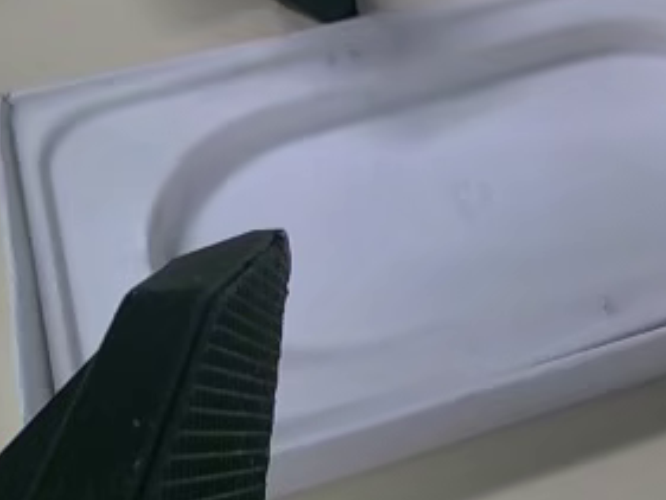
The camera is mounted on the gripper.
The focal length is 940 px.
Of the two, the surface at (399, 105) and the surface at (62, 415), which one is farther back? -> The surface at (399, 105).
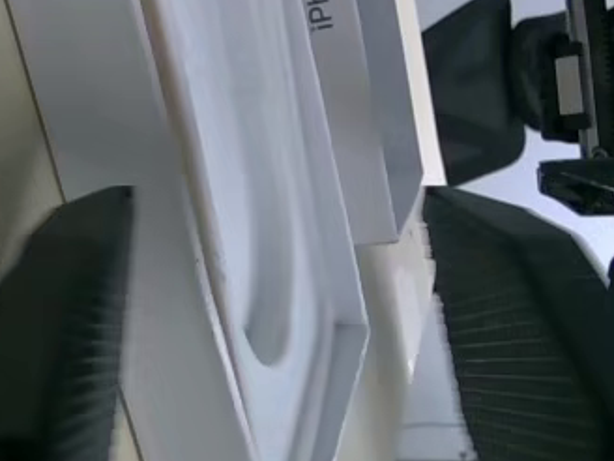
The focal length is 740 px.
Of the two, the surface at (500, 424) and the surface at (609, 201), which one is farther back? -> The surface at (609, 201).
